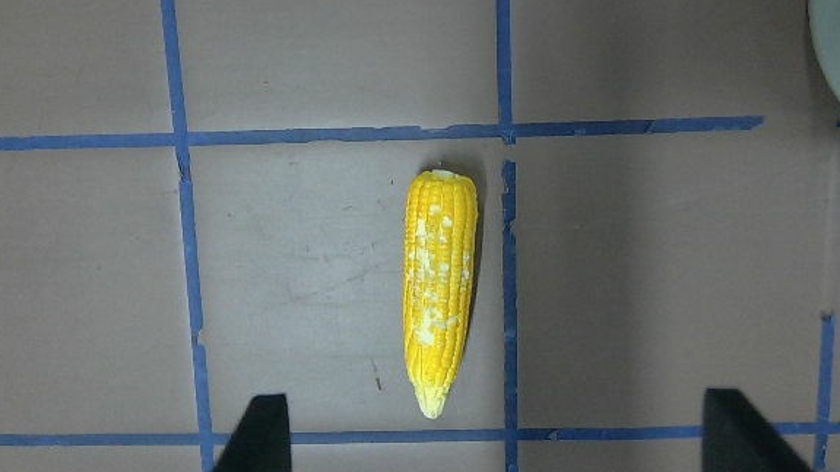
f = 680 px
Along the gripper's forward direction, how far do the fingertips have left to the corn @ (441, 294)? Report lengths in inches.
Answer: 11.2in ahead.
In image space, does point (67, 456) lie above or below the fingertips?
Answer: Point (67, 456) appears below the fingertips in the picture.
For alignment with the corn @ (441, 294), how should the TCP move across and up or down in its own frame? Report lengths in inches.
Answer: Shift 0.4in to the left and 2.3in down.
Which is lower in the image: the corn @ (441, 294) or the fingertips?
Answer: The fingertips are lower in the image.
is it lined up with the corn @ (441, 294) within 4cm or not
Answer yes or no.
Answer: No
